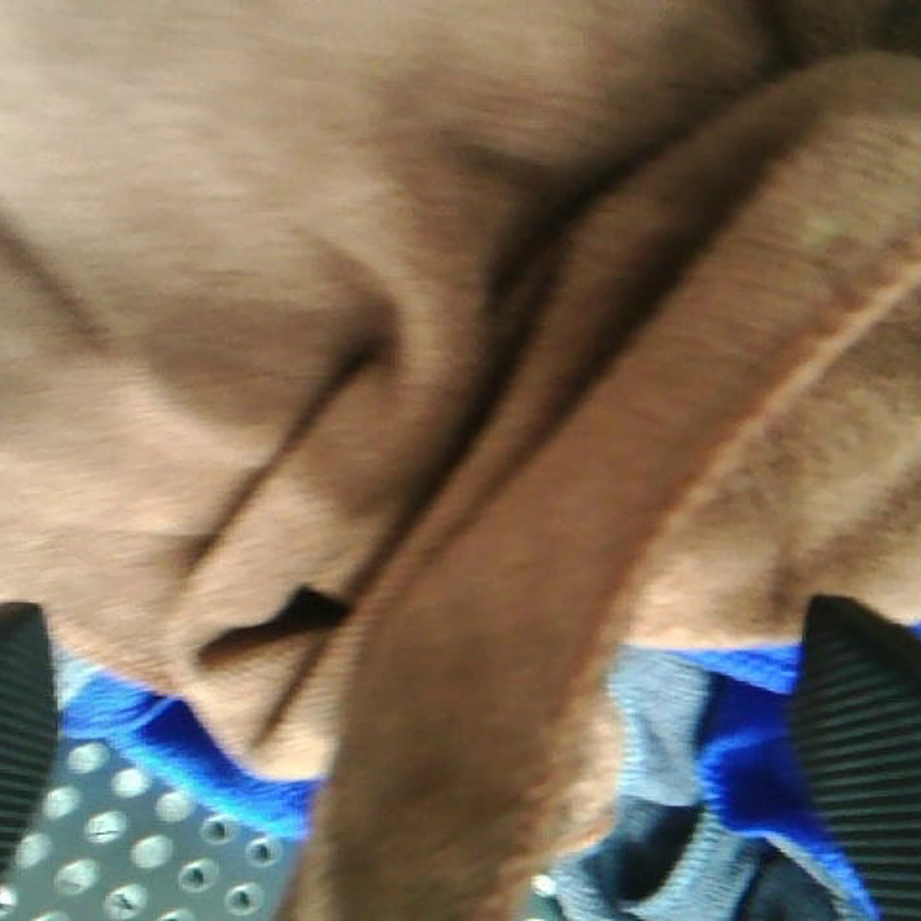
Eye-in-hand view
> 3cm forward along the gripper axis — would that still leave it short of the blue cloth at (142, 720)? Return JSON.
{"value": true}
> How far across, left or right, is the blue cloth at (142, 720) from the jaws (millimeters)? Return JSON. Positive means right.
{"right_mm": -58}
